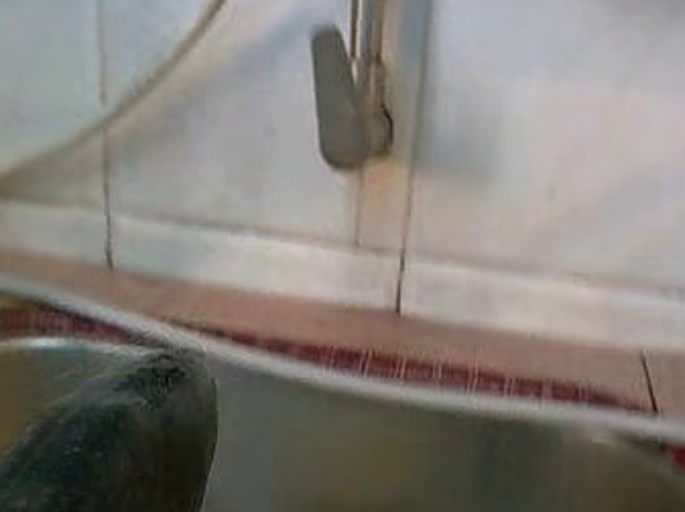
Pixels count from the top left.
<question>If you measured straight from the spot at pixel (228, 301) to the spot at pixel (133, 1) with a ruler, what would you get? Give it in cm.</question>
<answer>18.1</answer>
<question>Guess how far the spot at pixel (210, 305) is from the lens. Give it in cm.</question>
<answer>49.6</answer>
<question>Does the gap between the lens and the spot at pixel (267, 307) exceed 70 centimeters? Write 1 for yes and 0 for no.</question>
<answer>0</answer>
<question>How much distance separates the camera from the spot at pixel (133, 1)? Give it in cm.</question>
<answer>49.0</answer>
